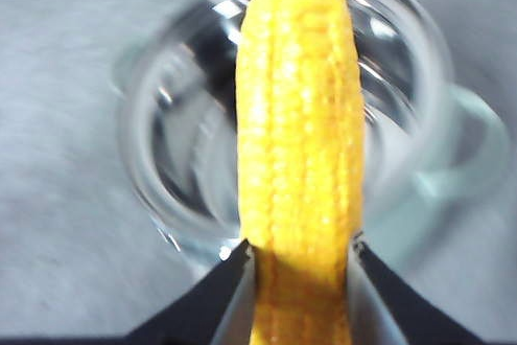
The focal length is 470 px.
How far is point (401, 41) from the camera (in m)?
0.34
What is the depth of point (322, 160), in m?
0.12
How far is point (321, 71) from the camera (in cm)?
11.5
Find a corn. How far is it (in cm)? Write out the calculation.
Pixel: (300, 102)
Edge pixels: (239, 185), (362, 183)
Apparent size = √((362 - 239)² + (185 - 183)²) = 123 px
Physical size ≈ 3.2 cm
Depth = focal length · physical size / apparent size = 470 · 3.2 / 123 = 12.2 cm
